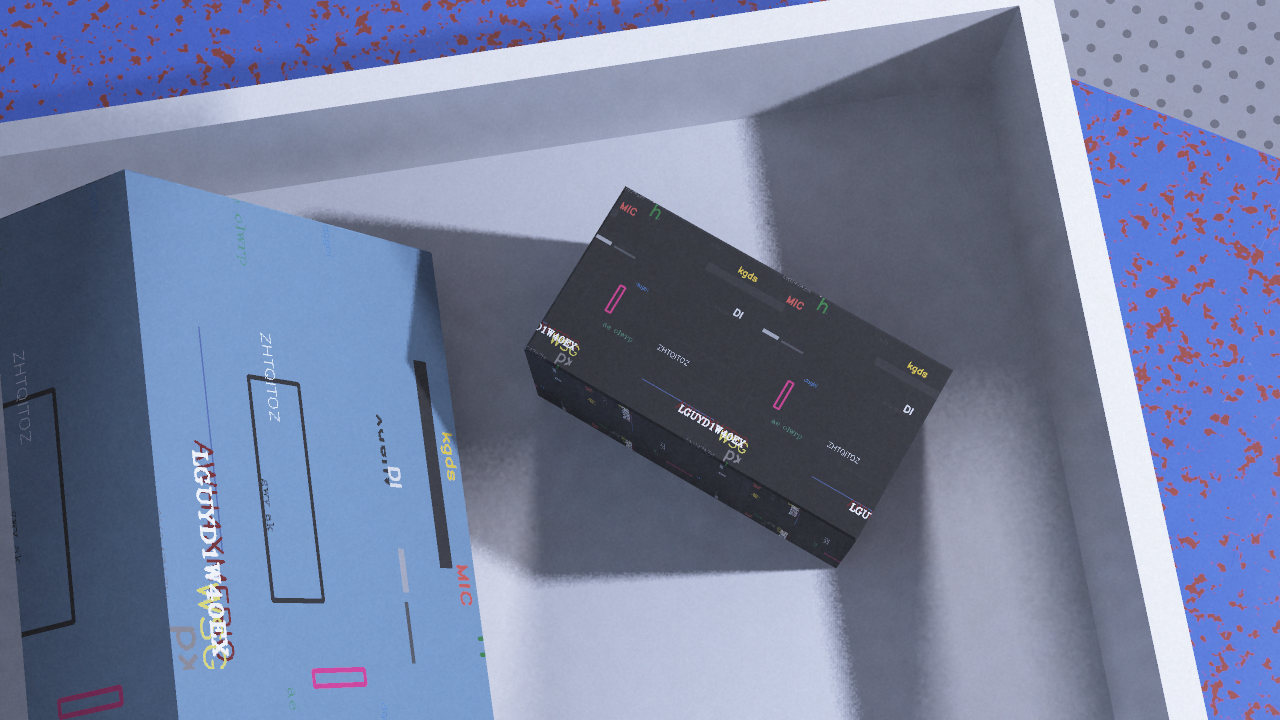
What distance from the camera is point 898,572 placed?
0.69 meters

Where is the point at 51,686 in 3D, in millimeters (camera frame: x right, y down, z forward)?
(-166, 92, 550)

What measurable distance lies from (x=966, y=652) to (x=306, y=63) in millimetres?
325

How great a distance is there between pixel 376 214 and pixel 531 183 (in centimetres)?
5.8

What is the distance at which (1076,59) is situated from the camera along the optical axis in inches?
61.20

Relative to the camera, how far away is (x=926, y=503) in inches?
27.20

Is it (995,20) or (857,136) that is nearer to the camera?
(995,20)

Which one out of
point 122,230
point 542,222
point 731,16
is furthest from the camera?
point 542,222

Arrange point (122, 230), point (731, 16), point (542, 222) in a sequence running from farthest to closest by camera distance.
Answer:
1. point (542, 222)
2. point (731, 16)
3. point (122, 230)

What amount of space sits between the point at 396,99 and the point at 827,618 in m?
0.23

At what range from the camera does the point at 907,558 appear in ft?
2.25

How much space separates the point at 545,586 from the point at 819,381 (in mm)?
131

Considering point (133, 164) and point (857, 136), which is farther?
point (857, 136)

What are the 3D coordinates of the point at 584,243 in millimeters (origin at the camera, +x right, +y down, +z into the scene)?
(-20, -43, 714)

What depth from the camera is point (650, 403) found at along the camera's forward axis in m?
0.62

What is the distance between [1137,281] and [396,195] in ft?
0.90

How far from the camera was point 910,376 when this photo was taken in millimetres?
626

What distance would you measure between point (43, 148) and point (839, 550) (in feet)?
0.97

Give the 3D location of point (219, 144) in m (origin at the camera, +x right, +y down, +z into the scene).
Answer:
(-0.144, -0.074, 0.668)

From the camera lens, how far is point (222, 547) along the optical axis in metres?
0.56

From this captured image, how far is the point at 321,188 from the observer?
0.72 meters

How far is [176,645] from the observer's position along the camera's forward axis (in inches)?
20.88
